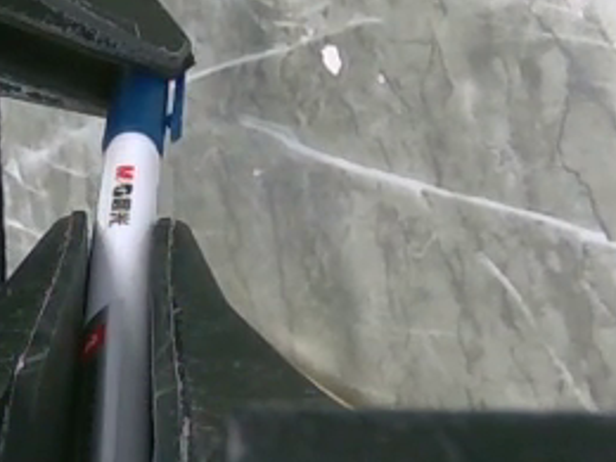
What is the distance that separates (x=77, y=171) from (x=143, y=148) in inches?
5.92

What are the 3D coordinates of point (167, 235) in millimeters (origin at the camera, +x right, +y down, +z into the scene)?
(-21, 1, 138)

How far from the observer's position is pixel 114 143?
156 mm

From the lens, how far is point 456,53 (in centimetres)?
23.1

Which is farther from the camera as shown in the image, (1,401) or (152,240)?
(152,240)

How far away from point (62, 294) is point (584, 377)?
0.466 ft

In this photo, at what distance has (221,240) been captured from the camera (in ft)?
0.88

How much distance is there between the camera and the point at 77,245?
133 millimetres

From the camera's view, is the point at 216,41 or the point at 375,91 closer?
the point at 375,91

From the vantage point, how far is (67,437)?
0.11 metres

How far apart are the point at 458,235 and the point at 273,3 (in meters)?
0.08

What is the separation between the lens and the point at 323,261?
25.2cm

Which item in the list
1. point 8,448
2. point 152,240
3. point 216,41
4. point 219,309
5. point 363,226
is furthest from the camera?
point 216,41

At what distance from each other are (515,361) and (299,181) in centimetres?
7.0

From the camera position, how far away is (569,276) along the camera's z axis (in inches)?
8.66

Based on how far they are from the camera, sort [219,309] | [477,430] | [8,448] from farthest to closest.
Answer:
[219,309] > [8,448] > [477,430]

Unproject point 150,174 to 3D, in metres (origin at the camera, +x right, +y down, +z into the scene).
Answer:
(-0.026, -0.009, 0.150)

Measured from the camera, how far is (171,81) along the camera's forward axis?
0.18 metres

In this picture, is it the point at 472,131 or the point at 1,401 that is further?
the point at 472,131

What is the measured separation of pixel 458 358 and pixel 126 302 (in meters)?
0.12

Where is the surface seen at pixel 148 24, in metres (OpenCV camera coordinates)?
(-0.030, -0.039, 0.170)

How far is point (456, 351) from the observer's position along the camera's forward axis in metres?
0.23
